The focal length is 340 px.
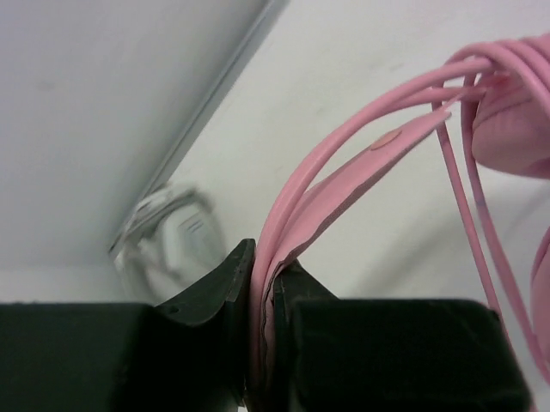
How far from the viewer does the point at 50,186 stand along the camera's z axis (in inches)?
21.90

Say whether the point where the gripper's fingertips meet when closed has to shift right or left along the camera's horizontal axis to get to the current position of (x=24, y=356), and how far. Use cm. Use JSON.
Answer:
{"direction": "left", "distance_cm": 1.8}

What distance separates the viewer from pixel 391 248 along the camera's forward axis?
387 mm

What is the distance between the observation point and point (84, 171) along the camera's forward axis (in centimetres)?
57.4

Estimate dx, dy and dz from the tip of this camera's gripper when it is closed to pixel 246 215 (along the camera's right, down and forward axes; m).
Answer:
(-0.041, -0.010, 0.352)

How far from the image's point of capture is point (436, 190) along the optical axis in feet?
1.204

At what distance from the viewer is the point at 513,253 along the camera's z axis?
12.82 inches

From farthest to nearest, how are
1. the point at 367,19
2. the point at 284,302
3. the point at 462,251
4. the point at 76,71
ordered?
the point at 76,71 → the point at 367,19 → the point at 462,251 → the point at 284,302

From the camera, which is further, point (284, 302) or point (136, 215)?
point (136, 215)

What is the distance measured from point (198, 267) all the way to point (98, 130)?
0.287 m

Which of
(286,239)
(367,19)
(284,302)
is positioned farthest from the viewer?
(367,19)

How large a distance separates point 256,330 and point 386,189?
1.083ft

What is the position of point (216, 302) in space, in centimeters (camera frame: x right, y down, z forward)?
(-1.4, 2.2, 7.9)

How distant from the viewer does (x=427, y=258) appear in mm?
366

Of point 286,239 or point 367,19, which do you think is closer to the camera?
point 286,239

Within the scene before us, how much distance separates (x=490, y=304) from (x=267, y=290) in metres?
0.309

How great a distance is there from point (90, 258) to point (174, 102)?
0.395m

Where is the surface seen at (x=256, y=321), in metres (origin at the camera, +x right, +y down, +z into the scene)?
(-0.006, 0.034, 0.102)

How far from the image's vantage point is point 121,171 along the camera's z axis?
2.026ft

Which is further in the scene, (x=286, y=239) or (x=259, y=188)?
(x=259, y=188)

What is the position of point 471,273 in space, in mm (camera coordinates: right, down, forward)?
(200, 65, 343)

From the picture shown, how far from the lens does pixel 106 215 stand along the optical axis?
0.669m

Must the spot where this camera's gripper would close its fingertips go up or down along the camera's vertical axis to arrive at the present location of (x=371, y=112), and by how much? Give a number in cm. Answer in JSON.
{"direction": "up", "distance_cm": 5.2}

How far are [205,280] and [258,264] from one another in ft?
0.060

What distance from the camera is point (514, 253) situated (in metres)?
0.325

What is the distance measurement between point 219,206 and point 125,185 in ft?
0.779

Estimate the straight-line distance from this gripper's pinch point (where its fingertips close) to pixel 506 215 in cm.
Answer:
29.7
